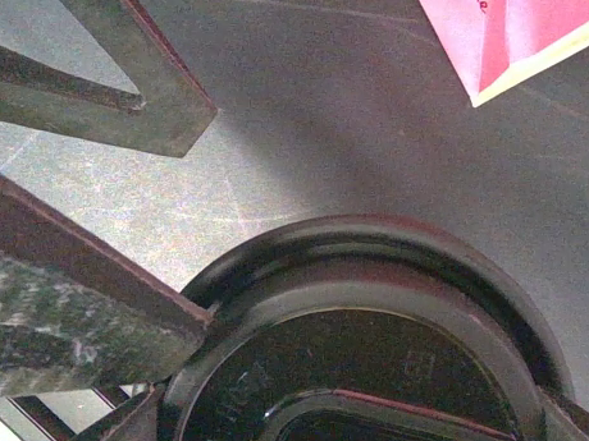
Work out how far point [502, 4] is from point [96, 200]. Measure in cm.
Approximately 16.4cm.
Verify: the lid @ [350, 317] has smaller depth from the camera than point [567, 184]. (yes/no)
Yes.
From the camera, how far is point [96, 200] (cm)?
Approximately 20.9cm.
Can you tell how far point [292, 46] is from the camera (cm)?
Approximately 19.8cm.
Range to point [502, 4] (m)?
Approximately 0.145m.
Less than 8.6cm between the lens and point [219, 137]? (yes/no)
No.
